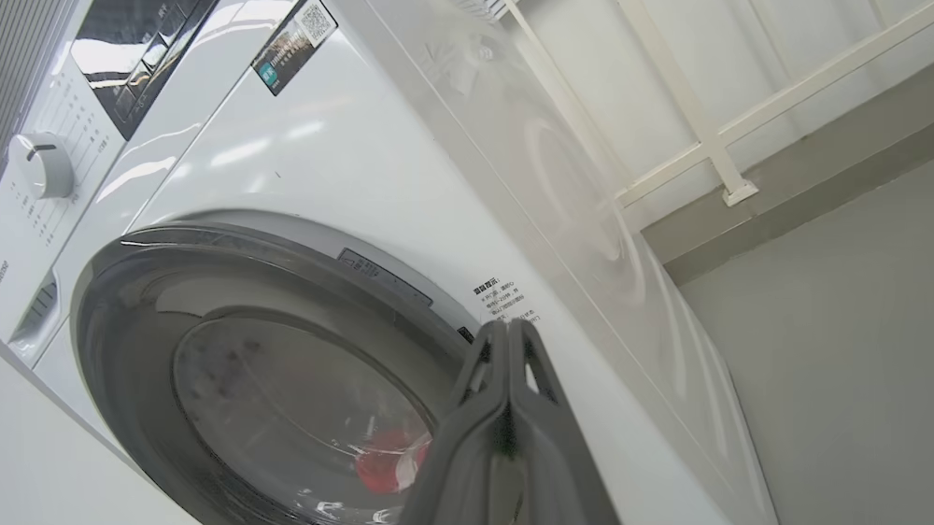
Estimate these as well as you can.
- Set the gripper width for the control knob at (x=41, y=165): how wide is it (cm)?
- 4.3 centimetres
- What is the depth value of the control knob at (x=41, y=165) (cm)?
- It's about 36.0 centimetres away.
